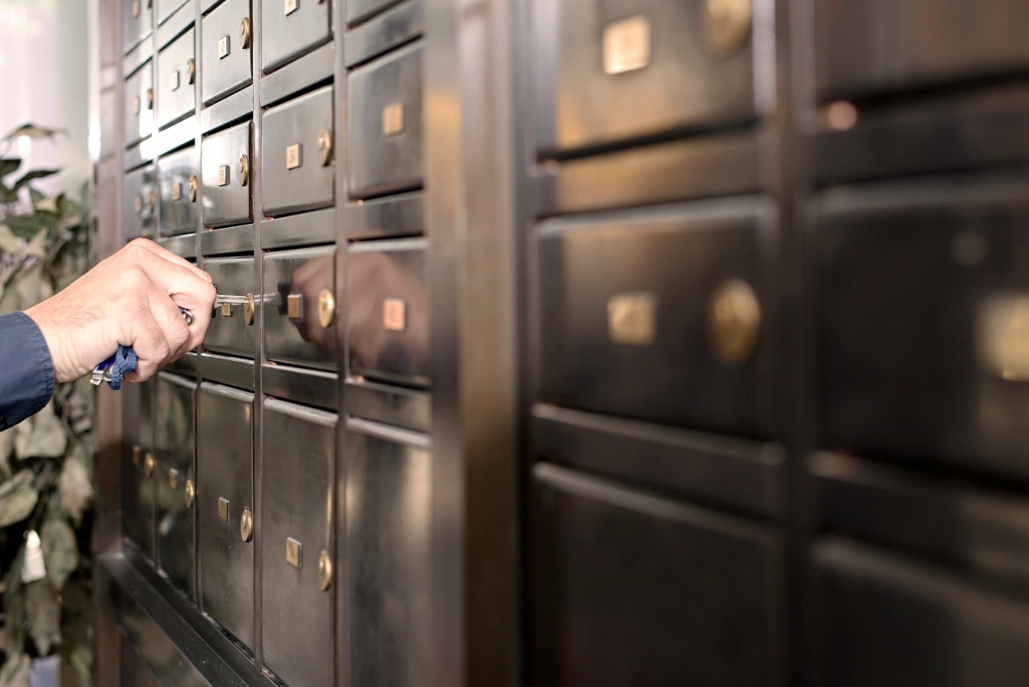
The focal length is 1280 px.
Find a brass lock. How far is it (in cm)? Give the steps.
Pixel: (734, 321)
Edge pixels: (734, 364), (735, 279)
Size in the image = sqrt((735 - 734)**2 + (364 - 279)**2) = 85 px
Real size ~ 3.0 cm
Distance = focal length * real size / size in the image = 1280 * 3.0 / 85 = 45.2 cm
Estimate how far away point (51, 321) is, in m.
0.595
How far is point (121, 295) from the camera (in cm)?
59.7
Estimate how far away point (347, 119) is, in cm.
60.6
